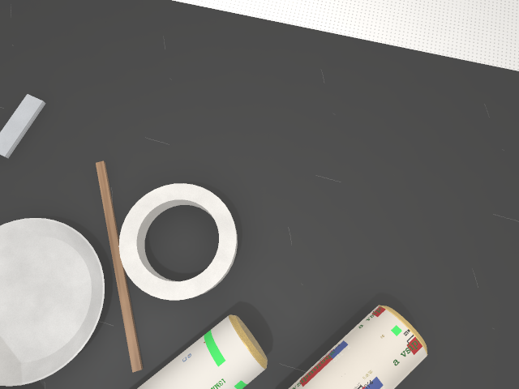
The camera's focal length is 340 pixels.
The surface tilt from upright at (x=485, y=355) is 90°.
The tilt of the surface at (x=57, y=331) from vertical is 90°.
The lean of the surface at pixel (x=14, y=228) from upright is 55°.
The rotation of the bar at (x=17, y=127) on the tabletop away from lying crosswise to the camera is 65°.
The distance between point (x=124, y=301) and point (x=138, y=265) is 1.6 in.
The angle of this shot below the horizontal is 76°.
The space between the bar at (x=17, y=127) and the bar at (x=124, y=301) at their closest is 3.4 in.
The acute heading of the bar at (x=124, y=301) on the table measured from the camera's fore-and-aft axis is 20°.
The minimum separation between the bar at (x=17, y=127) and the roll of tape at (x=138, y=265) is 6.0 in.
